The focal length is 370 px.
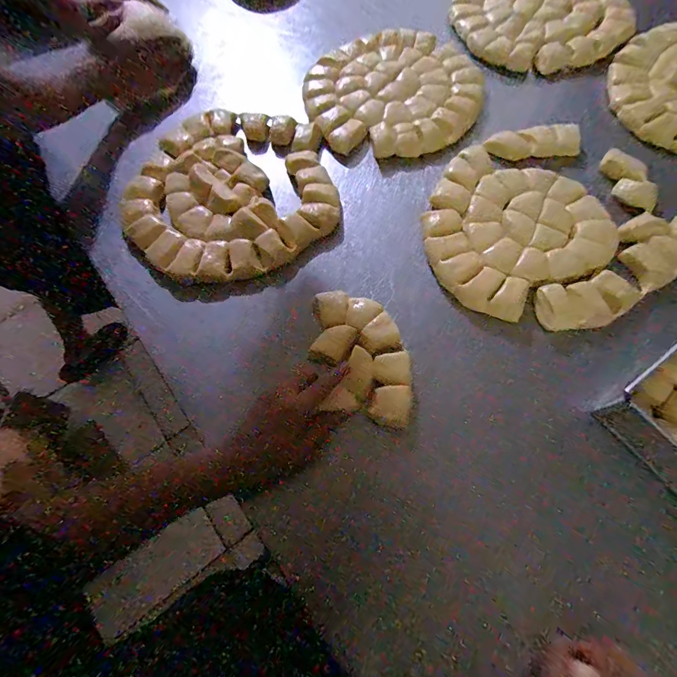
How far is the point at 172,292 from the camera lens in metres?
0.46

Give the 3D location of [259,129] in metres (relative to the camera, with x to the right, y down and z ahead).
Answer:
(-0.122, -0.322, 0.576)

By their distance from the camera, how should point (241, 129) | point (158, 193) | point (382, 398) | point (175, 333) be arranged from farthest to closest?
1. point (241, 129)
2. point (158, 193)
3. point (175, 333)
4. point (382, 398)

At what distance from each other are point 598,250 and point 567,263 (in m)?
0.05

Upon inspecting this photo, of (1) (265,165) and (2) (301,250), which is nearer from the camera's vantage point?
(2) (301,250)

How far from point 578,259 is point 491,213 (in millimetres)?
117

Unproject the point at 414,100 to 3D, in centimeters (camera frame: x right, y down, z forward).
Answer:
(11.5, -36.1, 56.6)

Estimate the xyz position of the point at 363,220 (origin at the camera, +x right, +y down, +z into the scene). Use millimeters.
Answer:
(34, -160, 507)

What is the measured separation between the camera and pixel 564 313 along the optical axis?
0.42 meters

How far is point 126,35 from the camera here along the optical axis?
0.57m

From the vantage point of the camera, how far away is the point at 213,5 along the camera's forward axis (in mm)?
682

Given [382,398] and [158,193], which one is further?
[158,193]

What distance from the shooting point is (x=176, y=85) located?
0.66 metres

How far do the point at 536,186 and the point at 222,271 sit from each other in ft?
1.38

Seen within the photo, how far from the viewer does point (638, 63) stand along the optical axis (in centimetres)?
57.3

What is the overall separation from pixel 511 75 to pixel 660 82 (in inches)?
8.27

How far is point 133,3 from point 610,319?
79.0 cm

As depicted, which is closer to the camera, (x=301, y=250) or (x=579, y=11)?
(x=301, y=250)

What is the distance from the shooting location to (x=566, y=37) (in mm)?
611

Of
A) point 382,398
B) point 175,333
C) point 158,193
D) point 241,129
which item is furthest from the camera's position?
point 241,129

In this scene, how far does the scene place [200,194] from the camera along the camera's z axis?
49.5 cm

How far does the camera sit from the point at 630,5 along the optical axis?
0.61m

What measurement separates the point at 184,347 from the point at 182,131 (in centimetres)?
33.8
